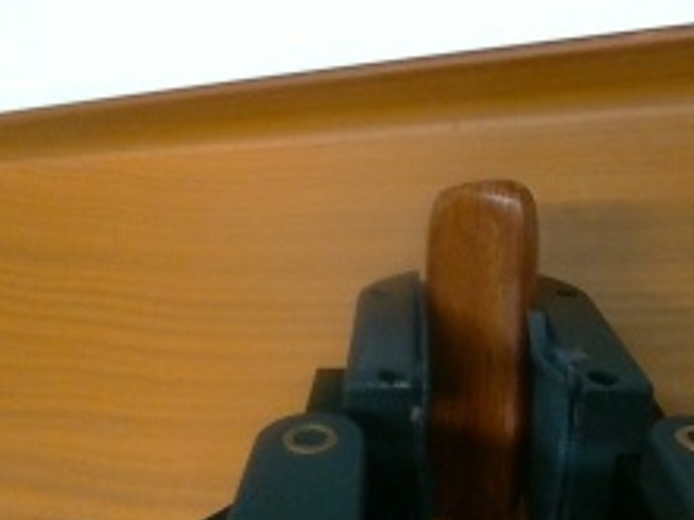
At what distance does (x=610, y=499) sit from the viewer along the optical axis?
0.071m

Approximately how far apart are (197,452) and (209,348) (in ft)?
0.068

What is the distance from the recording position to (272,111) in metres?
0.153

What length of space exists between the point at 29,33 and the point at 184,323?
12.7 centimetres

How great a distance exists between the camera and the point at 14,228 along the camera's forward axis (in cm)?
18.5

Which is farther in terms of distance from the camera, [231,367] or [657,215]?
[231,367]

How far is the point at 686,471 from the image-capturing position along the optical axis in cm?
6.1

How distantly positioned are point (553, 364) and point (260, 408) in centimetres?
6.9

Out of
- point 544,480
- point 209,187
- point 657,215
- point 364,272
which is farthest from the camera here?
point 209,187

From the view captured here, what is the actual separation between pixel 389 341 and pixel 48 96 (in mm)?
162

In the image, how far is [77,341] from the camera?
159 mm

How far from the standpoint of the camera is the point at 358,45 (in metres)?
0.158

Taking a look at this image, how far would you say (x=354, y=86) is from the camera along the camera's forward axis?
14.2 cm

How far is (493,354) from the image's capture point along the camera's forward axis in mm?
82

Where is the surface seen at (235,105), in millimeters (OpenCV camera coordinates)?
(-24, -34, 156)

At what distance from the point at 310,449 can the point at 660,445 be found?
0.114 ft

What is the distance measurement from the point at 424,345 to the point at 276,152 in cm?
8.3

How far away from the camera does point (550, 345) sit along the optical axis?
0.262 ft

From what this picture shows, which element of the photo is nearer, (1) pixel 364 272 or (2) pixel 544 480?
(2) pixel 544 480

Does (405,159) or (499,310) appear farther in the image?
(405,159)

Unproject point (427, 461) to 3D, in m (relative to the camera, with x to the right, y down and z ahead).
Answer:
(0.009, 0.022, 0.074)

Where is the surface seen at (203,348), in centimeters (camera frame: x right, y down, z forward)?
(-2.9, 1.8, 14.2)

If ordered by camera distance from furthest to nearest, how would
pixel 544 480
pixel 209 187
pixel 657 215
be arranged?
pixel 209 187, pixel 657 215, pixel 544 480
